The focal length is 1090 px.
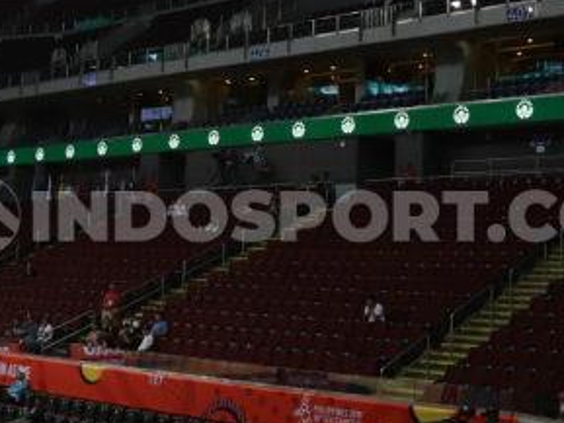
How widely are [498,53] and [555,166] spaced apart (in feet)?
13.2

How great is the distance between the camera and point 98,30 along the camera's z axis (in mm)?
42974

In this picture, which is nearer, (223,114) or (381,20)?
(381,20)

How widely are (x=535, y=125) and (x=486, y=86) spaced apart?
6.25ft

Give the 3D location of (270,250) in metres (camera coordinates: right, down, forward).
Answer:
(-0.29, 0.95, 26.91)

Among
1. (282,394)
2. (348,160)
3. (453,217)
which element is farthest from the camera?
(348,160)

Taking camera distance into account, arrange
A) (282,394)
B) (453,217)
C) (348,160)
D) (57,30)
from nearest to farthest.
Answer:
(282,394) → (453,217) → (348,160) → (57,30)

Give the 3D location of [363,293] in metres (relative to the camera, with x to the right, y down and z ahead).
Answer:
(1.66, 1.65, 22.10)

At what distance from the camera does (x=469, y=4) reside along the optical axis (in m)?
27.0

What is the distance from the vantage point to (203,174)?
3491cm

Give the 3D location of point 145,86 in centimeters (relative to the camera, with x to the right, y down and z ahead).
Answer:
(-469, -430, 3721)

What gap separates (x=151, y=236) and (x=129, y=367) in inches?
430

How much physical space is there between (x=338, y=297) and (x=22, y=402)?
6497mm

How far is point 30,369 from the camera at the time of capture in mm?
21849

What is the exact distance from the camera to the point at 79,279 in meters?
28.8

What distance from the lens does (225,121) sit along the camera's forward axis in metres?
33.0

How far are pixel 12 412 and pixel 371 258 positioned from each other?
27.0 ft

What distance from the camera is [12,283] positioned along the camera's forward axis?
30.5 m

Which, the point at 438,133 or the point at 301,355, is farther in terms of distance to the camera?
the point at 438,133

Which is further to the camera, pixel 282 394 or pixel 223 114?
pixel 223 114

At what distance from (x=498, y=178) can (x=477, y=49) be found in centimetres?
403

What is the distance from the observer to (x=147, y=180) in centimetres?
3554

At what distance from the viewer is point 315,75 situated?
34.9 m
